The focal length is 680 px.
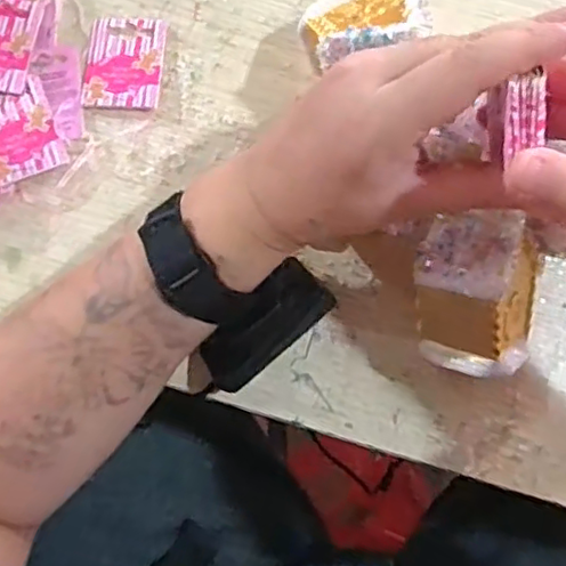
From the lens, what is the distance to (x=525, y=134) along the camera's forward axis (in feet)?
0.767

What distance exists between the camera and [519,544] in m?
0.524

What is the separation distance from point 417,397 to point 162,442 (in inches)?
8.10

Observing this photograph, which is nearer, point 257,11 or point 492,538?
point 257,11

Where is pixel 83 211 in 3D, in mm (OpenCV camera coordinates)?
(-112, -43, 385)

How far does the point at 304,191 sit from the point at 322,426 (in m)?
0.148

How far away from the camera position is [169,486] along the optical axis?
1.626 ft

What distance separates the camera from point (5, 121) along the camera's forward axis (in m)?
0.383

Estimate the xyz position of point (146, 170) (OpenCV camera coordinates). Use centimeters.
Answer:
(-7.9, -6.7, 38.8)

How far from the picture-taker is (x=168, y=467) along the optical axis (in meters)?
0.499

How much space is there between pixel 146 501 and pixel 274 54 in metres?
0.301

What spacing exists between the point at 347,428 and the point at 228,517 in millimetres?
174

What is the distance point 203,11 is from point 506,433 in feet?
0.966

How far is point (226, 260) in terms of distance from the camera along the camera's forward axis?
1.003 ft

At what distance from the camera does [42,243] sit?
15.12 inches

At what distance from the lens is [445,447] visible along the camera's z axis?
1.226 ft

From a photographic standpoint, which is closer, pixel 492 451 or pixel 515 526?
pixel 492 451

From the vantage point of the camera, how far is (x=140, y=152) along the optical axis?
391 mm

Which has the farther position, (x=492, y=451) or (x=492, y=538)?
(x=492, y=538)

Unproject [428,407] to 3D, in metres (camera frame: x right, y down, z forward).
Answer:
(0.076, 0.061, 0.376)

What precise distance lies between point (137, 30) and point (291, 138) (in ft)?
0.594
